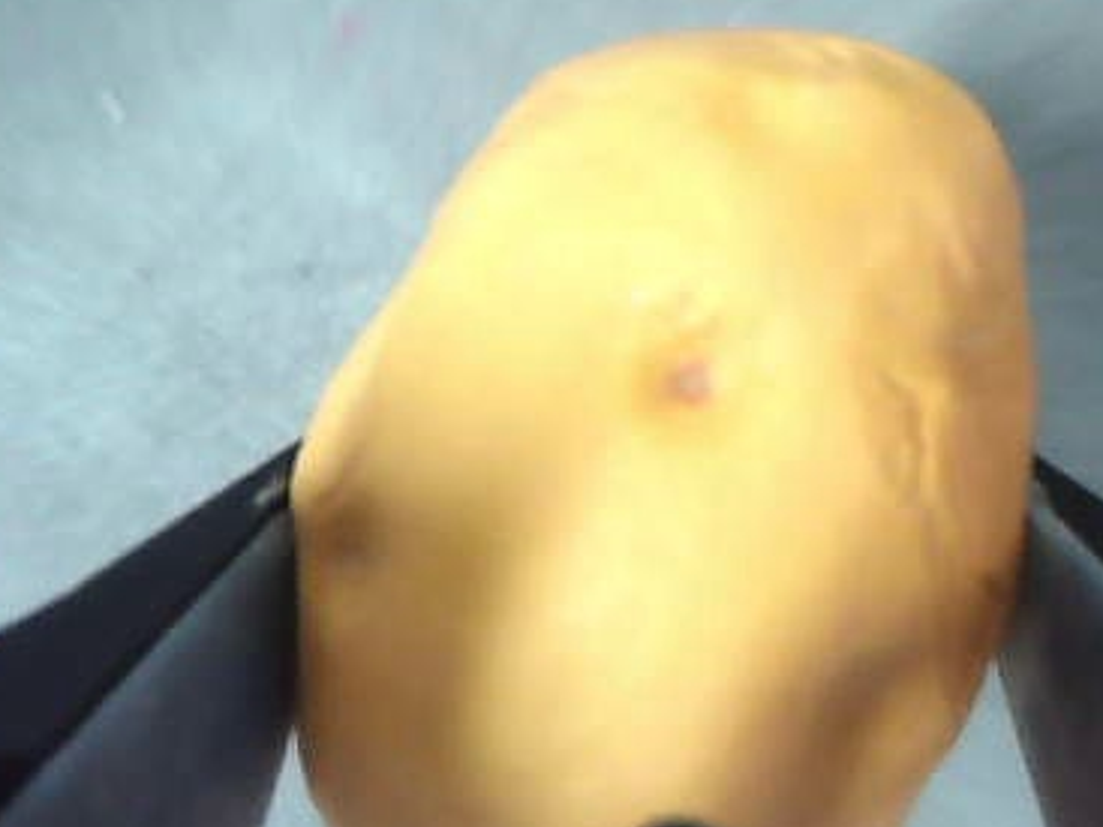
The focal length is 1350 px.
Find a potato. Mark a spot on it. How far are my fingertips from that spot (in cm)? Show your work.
Where the fingertips would meet: at (654, 476), depth: about 13.4 cm
Potato: at (668, 458), depth: about 9.4 cm
Forward = object depth - fingertip depth = 9.4 - 13.4 = -4.0 cm
Right of the fingertips: about 0.1 cm
Down from the fingertips: about -0.9 cm
Total distance = sqrt(forward^2 + right^2 + down^2) = sqrt((-4.0)^2 + 0.1^2 + (-0.9)^2) = 4.1 cm
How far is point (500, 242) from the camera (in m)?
0.108
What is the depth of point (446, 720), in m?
0.092
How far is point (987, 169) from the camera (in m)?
0.116
